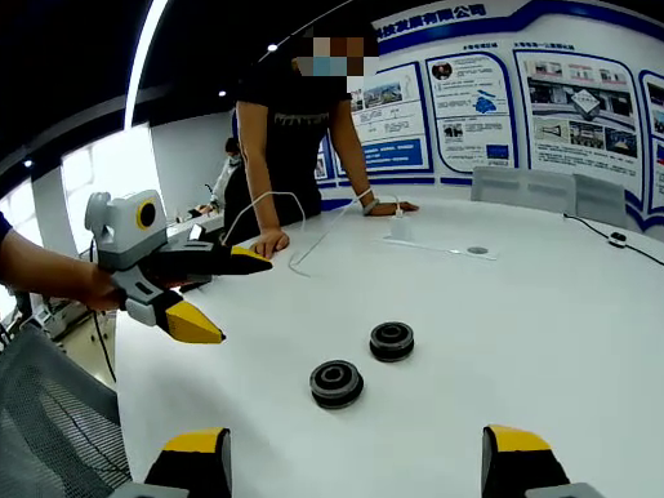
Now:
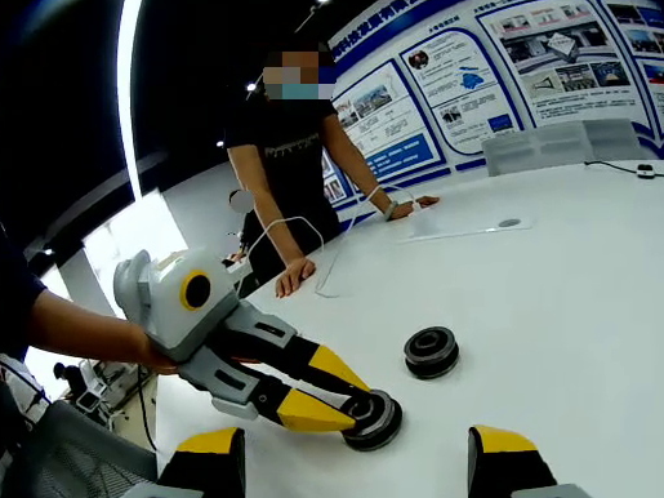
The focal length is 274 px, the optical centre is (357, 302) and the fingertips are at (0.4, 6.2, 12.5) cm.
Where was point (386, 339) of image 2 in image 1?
[352, 323]
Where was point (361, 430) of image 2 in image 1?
[328, 390]
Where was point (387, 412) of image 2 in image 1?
[353, 381]
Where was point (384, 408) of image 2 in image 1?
[351, 377]
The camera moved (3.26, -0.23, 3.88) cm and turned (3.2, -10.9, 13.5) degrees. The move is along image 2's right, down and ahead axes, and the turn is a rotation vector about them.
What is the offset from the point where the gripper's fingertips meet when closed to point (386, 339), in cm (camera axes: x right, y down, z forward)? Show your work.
Same point in image 1: (352, 323)
Lens distortion: small
Corrected for the turn = (352, 323) rotated by (-3.2, 10.9, -13.5) degrees = (411, 333)
Shift in x = 411 - 386 = 25 px
Pixels from centre = 411 - 357 = 54 px
Depth = (focal length * move right - pixels from centre * move ahead) / shift = (274 * 3.26 - 54 * 3.88) / 25 = (893.24 - 209.52) / 25 = 683.72 / 25 = 27.3 cm
Right of the camera = (x - centre x) * depth / focal length = (386 - 357) * 27.3 / 274 = 2.9 cm
Down from the camera = (y - centre y) * depth / focal length = (339 - 302) * 27.3 / 274 = 3.7 cm
From the fingertips = (right, down, depth) - fingertips = (2.9, 3.7, 27.3) - (0.4, 6.2, 12.5) = (2.5, -2.5, 14.8) cm
If I closed now, would that point be between the fingertips? no
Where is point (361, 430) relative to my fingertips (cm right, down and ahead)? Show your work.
Same point in image 1: (328, 390)
Lens distortion: small
Corrected for the turn = (328, 390) rotated by (-3.2, 10.9, -13.5) degrees = (404, 406)
Shift in x = 404 - 361 = 43 px
Pixels from centre = 404 - 357 = 47 px
Depth = (focal length * move right - pixels from centre * move ahead) / shift = (274 * 3.26 - 47 * 3.88) / 43 = (893.24 - 182.36) / 43 = 710.88 / 43 = 16.5 cm
Right of the camera ≈ 0.3 cm
Down from the camera ≈ 8.3 cm
From the fingertips = (right, down, depth) - fingertips = (0.3, 8.3, 16.5) - (0.4, 6.2, 12.5) = (-0.1, 2.1, 4.0) cm
If I closed now, would that point be between the fingertips? no
